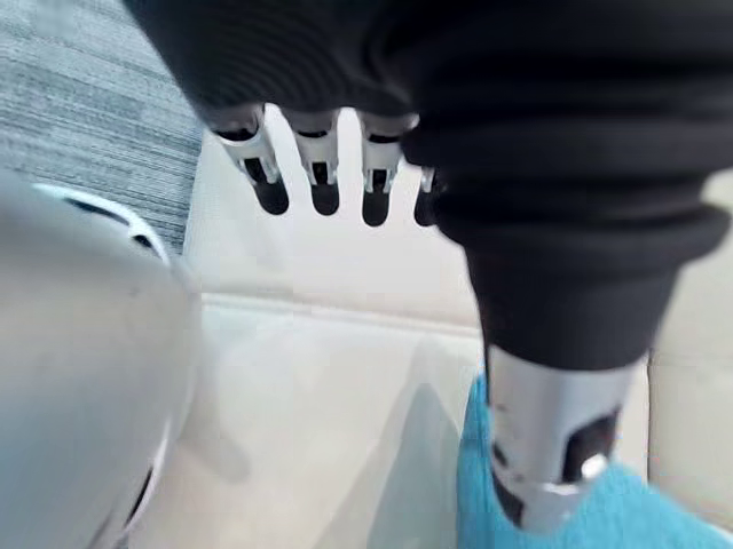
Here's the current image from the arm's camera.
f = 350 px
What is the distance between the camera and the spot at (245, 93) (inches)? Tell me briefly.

The distance from the camera to the spot at (245, 93) is 3.0 in.

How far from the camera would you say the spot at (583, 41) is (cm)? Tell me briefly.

The spot at (583, 41) is at a depth of 3.7 cm.

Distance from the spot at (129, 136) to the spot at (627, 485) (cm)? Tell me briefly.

Between the spot at (627, 485) and the spot at (129, 136), the distance is 66.7 cm.

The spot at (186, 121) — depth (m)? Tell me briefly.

The z-distance from the camera to the spot at (186, 121) is 0.544 m.

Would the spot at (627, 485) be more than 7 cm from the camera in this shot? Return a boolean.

True

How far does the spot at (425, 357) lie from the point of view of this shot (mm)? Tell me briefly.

The camera sees the spot at (425, 357) at a depth of 240 mm.

